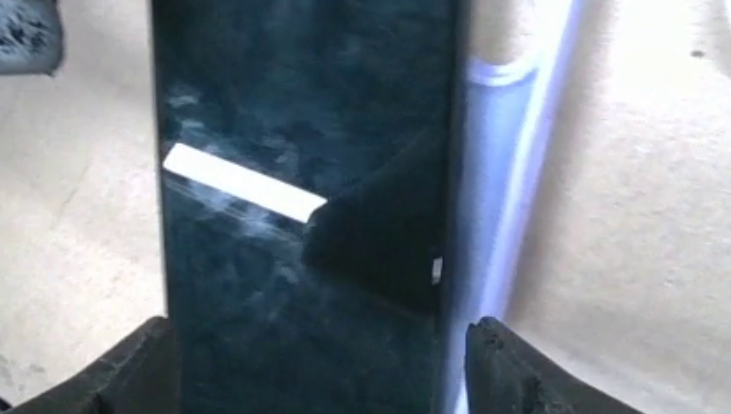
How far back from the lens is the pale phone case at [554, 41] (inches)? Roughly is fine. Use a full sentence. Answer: The distance between the camera and the pale phone case at [554, 41] comes out to 6 inches.
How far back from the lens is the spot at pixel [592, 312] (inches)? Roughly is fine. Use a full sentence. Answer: The distance between the camera and the spot at pixel [592, 312] comes out to 7 inches.
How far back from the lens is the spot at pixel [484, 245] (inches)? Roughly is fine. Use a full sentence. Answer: The distance between the camera and the spot at pixel [484, 245] comes out to 7 inches.
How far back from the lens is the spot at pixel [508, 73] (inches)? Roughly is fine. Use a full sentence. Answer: The distance between the camera and the spot at pixel [508, 73] comes out to 6 inches.
